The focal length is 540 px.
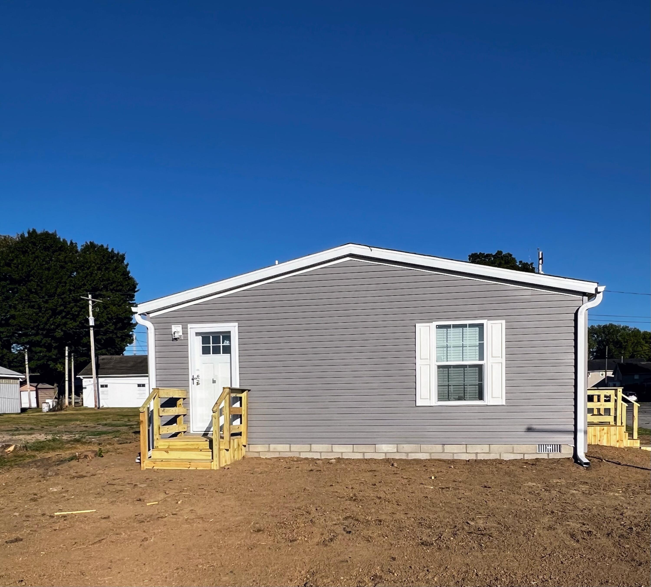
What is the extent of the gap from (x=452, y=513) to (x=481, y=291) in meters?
4.05

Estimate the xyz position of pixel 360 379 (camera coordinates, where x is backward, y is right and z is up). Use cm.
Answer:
(-895, 59, -144)

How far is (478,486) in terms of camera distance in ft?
22.4

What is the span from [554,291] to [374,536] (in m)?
5.31

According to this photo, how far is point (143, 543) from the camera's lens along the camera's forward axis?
473 cm

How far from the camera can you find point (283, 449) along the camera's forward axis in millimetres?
9047

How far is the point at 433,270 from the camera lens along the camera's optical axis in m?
8.84

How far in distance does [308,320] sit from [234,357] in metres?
1.45

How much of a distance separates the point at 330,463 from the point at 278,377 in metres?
1.68

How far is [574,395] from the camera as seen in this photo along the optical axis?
8.35 meters

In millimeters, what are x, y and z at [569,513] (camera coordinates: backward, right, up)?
(-5531, 2527, -2276)

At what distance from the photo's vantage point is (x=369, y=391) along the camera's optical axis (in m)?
8.90

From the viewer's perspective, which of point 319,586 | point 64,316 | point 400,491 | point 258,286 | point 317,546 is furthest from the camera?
point 64,316

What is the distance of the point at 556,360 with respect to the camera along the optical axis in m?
8.41

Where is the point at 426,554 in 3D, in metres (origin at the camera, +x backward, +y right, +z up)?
(-4.33, 0.82, -2.11)

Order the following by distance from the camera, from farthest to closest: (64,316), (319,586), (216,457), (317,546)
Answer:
(64,316)
(216,457)
(317,546)
(319,586)

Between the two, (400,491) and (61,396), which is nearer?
(400,491)

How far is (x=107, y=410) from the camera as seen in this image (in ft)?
99.7

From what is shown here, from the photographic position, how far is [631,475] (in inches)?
296

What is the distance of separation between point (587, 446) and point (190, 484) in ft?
23.0

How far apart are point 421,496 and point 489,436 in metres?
2.67

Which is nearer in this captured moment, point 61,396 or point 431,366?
point 431,366

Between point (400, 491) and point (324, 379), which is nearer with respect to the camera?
point (400, 491)
